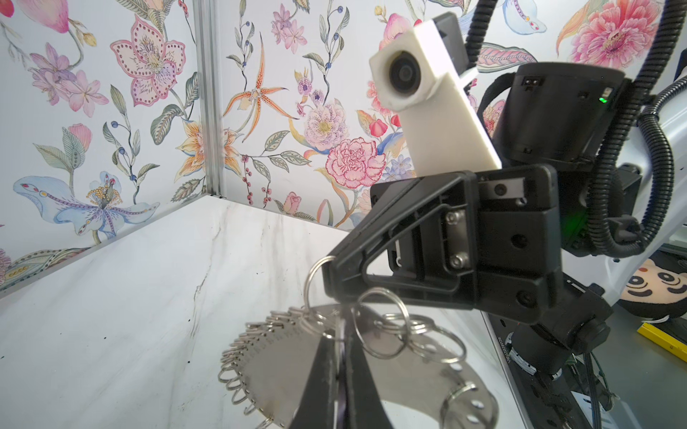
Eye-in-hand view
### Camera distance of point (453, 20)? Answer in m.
0.122 m

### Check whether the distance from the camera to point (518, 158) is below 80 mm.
no

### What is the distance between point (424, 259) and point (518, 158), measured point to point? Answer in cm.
10.3 cm

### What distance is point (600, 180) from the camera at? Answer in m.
0.149 m

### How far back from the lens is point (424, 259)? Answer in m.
0.128 m

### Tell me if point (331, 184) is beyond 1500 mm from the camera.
no

